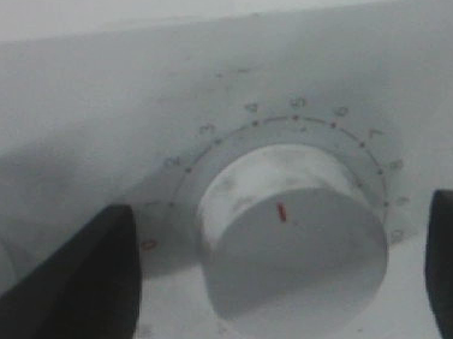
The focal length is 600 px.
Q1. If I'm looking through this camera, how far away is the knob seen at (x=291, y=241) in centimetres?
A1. 9.6 centimeters

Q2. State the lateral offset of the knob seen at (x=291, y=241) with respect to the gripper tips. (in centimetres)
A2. Right: 0.3 centimeters

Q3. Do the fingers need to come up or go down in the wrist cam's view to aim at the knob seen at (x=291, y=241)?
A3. Up

